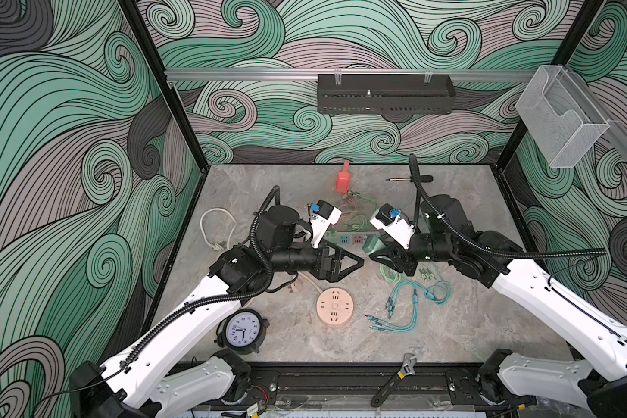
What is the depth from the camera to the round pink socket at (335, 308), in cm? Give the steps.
Edges: (321, 294), (349, 321)
Actual span ≈ 10.6 cm
Apparent span = √((349 - 321)² + (321 - 294)²) = 39 px
Focal length ≈ 310 px
Depth = focal length · actual span / apparent span = 310 · 10.6 / 39 = 84.3 cm
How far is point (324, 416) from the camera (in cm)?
71.7
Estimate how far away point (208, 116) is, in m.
1.111
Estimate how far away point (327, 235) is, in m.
0.946
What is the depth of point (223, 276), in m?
0.497
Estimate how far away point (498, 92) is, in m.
1.030
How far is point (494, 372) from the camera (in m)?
0.637
